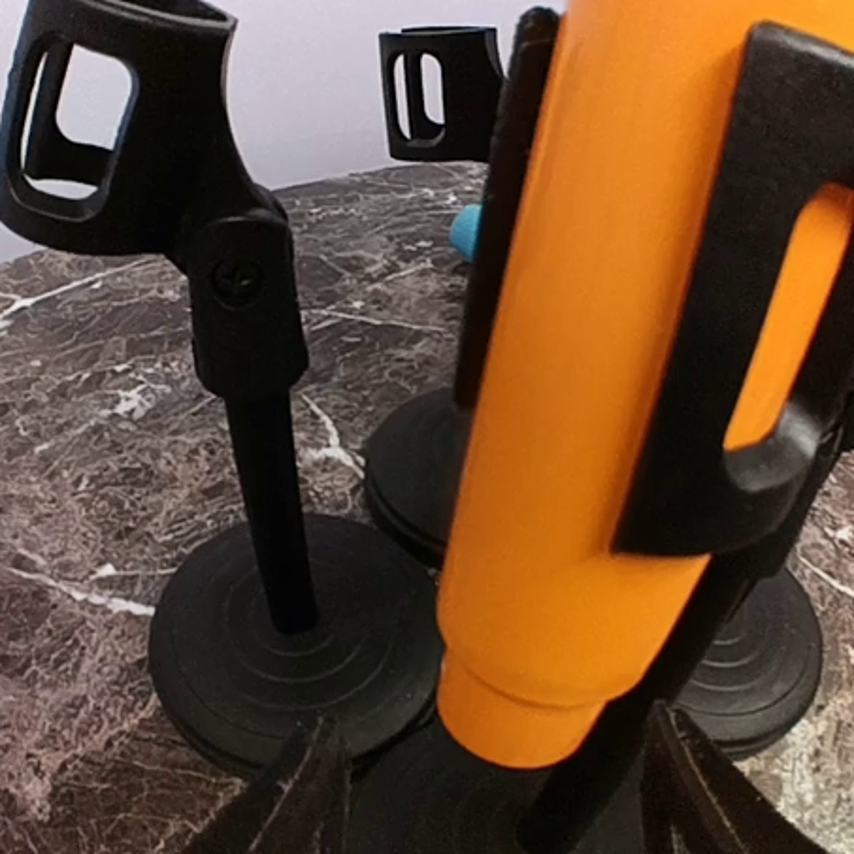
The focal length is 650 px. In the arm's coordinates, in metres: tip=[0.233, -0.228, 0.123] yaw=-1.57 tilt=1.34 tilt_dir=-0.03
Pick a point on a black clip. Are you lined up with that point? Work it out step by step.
Black clip: pixel (821, 117)
Spot straight below the gripper: (495, 747)
Error right in the image ≈ 0.010 m
Error up in the image ≈ 0.002 m
Image right, in the arm's axes = (cos(yaw), sin(yaw)) = (cos(-1.57), sin(-1.57)) = (0.001, -1.000)
Image up, in the arm's axes = (-sin(yaw), cos(yaw)) = (1.000, 0.001)
Move = error right * image right + error up * image up = 0.010 * (0.001, -1.000) + 0.002 * (1.000, 0.001) = (0.002, -0.010) m
Goal = tip + move = (0.233, -0.228) + (0.002, -0.010) = (0.235, -0.238) m
Length of the move = sqrt(0.002^2 + (-0.010)^2) = 0.010 m
Lined up (within 0.02 m)? 0.010 < 0.02, so yes
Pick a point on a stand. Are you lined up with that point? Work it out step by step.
Stand: pixel (293, 623)
Spot straight below the gripper: (495, 747)
Error right in the image ≈ -0.054 m
Error up in the image ≈ 0.073 m
Image right, in the arm's axes = (cos(yaw), sin(yaw)) = (cos(-1.57), sin(-1.57)) = (0.001, -1.000)
Image up, in the arm's axes = (-sin(yaw), cos(yaw)) = (1.000, 0.001)
Move = error right * image right + error up * image up = -0.054 * (0.001, -1.000) + 0.073 * (1.000, 0.001) = (0.073, 0.054) m
Goal = tip + move = (0.233, -0.228) + (0.073, 0.054) = (0.306, -0.174) m
Length of the move = sqrt(0.073^2 + 0.054^2) = 0.091 m
Lined up (within 0.02 m)? 0.091 >= 0.02, so no
